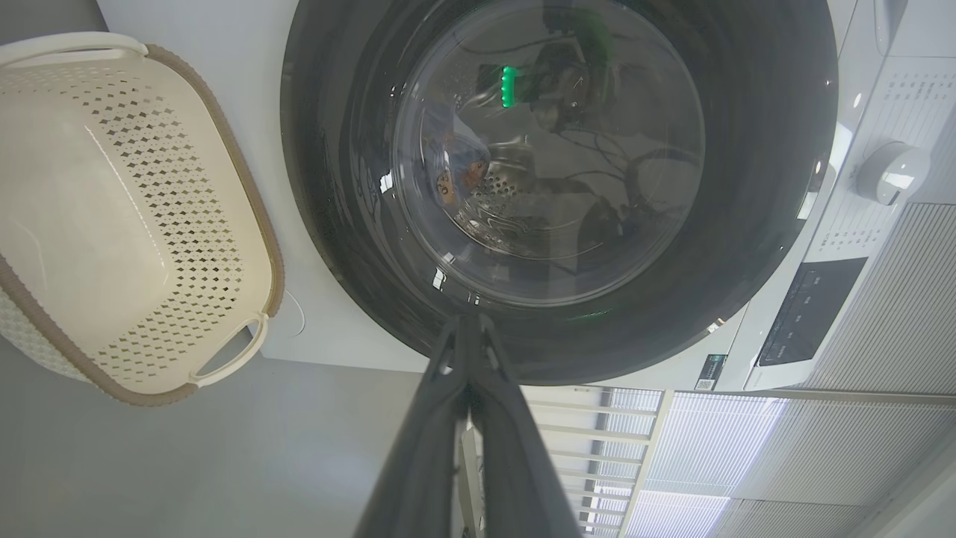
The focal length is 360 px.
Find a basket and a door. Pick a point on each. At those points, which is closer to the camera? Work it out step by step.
Basket: pixel (120, 225), depth ≈ 38.5 cm
Door: pixel (747, 225), depth ≈ 30.4 cm
Depths: 30.4 < 38.5
Closer to the camera: door
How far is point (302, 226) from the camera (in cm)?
42.3
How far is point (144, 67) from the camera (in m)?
0.29
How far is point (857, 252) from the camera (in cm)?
34.1
